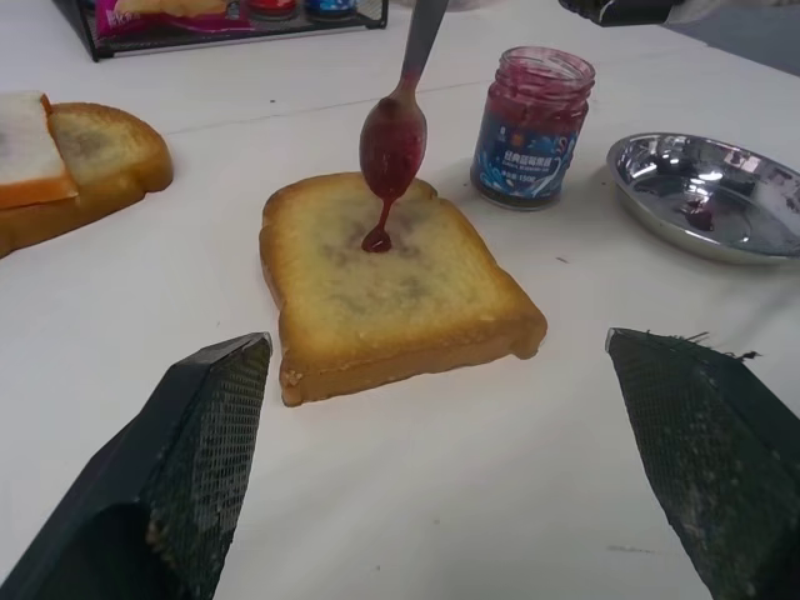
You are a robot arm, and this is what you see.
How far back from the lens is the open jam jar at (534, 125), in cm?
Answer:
I'd say 27.0 cm.
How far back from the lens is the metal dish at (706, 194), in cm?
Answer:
I'd say 33.9 cm.
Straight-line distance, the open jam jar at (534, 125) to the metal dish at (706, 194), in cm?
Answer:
They're about 15.7 cm apart.
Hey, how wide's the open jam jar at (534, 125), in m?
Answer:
My estimate is 0.057 m.
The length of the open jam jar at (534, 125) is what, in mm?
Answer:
94 mm, roughly.
